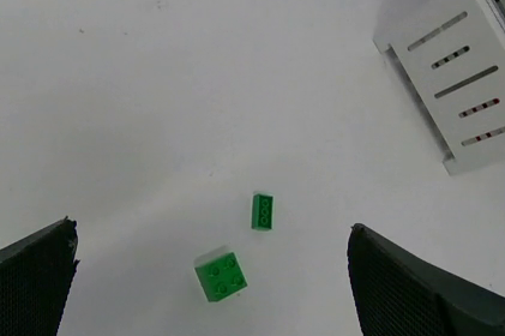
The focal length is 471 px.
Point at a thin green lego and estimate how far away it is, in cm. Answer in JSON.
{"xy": [263, 211], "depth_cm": 43.5}
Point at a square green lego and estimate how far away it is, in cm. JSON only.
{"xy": [221, 275], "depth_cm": 39.2}
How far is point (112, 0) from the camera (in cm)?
43.1
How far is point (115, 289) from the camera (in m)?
0.372
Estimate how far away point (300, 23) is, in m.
0.519
